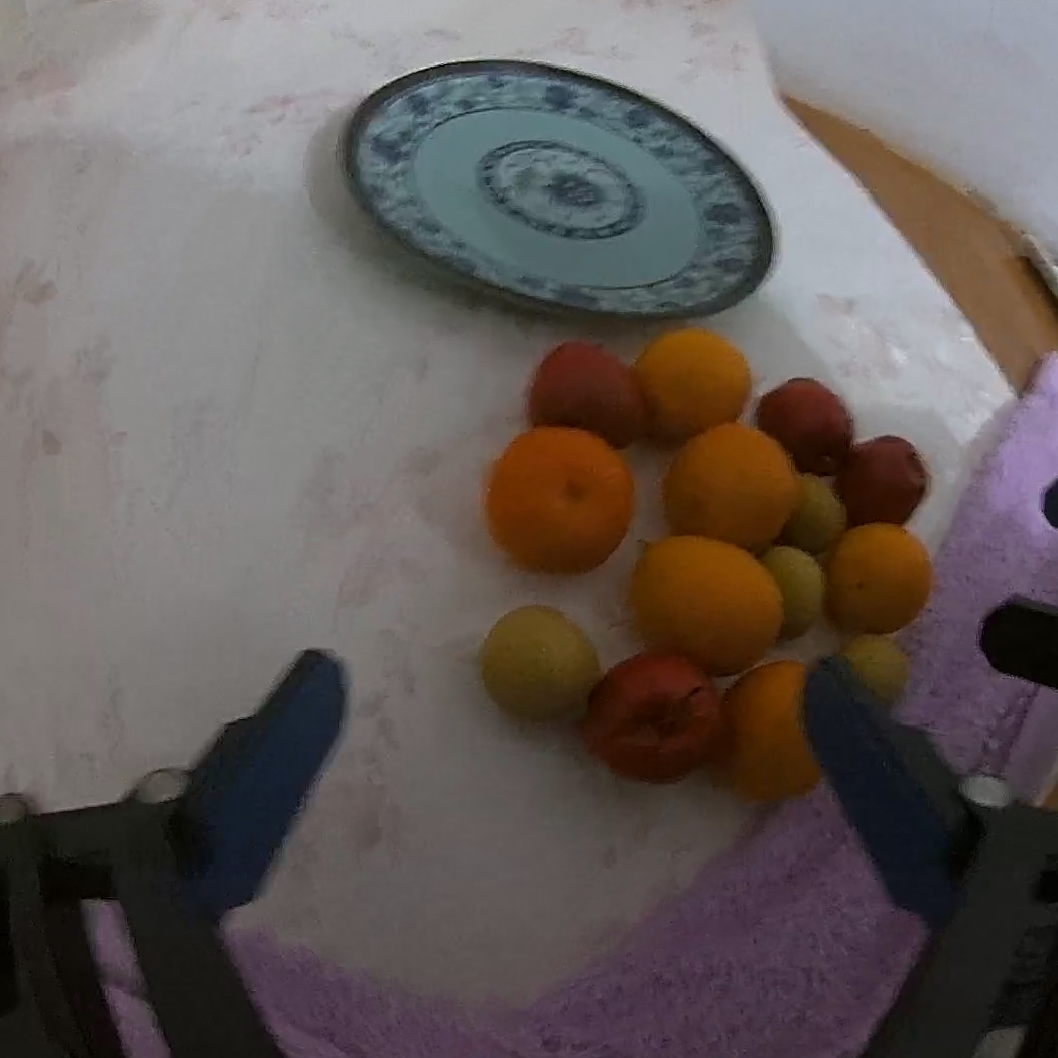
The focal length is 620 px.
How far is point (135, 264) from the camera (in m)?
0.166
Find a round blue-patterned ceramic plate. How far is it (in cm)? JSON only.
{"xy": [546, 184], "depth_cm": 23.1}
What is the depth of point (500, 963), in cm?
11.1
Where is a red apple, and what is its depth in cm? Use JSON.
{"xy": [653, 721], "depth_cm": 12.4}
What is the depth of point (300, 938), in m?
0.102
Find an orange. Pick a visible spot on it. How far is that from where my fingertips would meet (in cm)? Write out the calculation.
Where the fingertips would meet: pixel (567, 649), depth: about 13.1 cm
Orange: pixel (557, 503), depth: about 13.9 cm
Ahead = object depth - fingertip depth = 13.9 - 13.1 = 0.8 cm
Right of the fingertips: about -0.2 cm
Down from the fingertips: about -3.1 cm
Distance = sqrt(ahead^2 + right^2 + down^2) = sqrt(0.8^2 + (-0.2)^2 + (-3.1)^2) = 3.2 cm
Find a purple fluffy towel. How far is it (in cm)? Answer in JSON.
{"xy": [748, 994], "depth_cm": 10.4}
